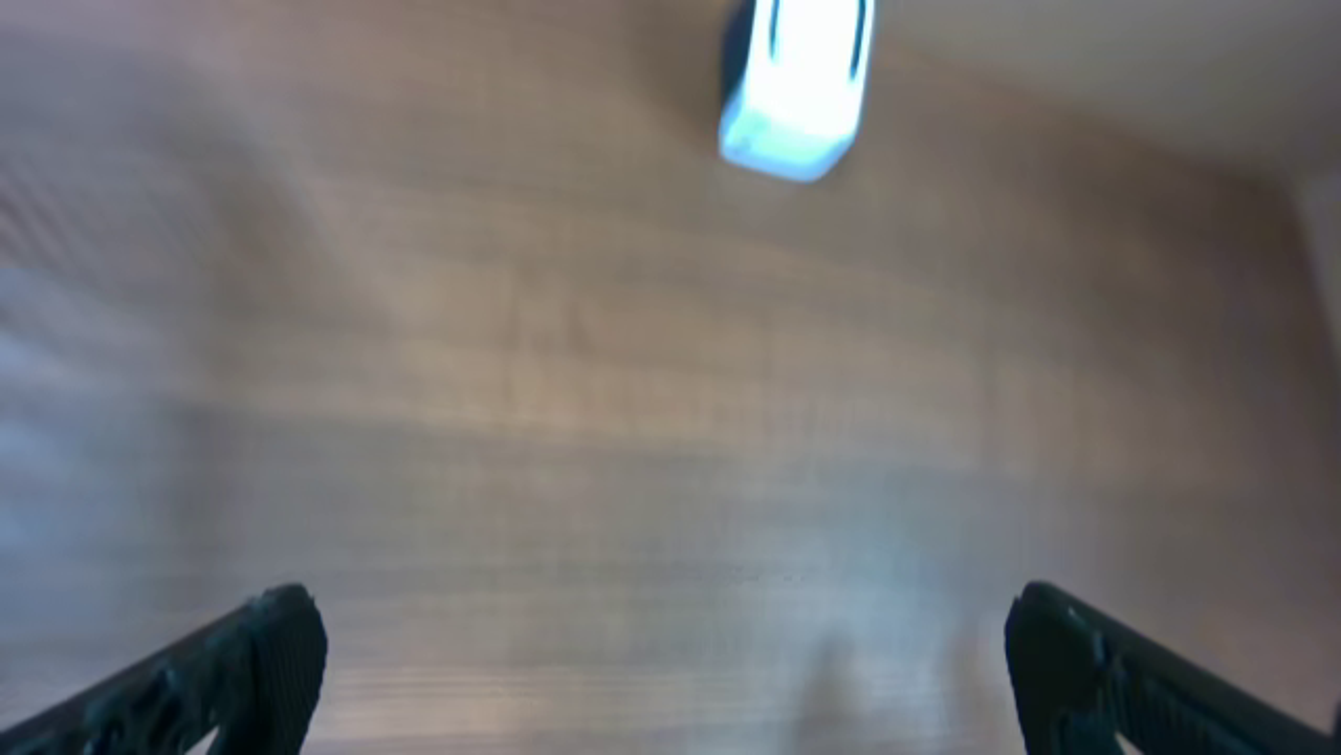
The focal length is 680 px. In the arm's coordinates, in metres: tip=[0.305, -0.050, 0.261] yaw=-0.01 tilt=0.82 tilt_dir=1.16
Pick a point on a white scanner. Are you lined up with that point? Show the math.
White scanner: pixel (799, 40)
Going straight down, the gripper lands at: (450, 587)
Gap right in the image ≈ 0.176 m
Gap up in the image ≈ 0.341 m
Image right, in the arm's axes = (cos(yaw), sin(yaw)) = (cos(-0.01), sin(-0.01)) = (1.000, -0.010)
Image up, in the arm's axes = (-sin(yaw), cos(yaw)) = (0.010, 1.000)
Move = gap right · image right + gap up · image up = 0.176 · (1.000, -0.010) + 0.341 · (0.010, 1.000) = (0.179, 0.339) m
New position = tip + move = (0.305, -0.050) + (0.179, 0.339) = (0.484, 0.289) m
Distance to move = √(0.179² + 0.339²) = 0.383 m
Lined up (within 0.02 m)? 0.383 ≥ 0.02, so no
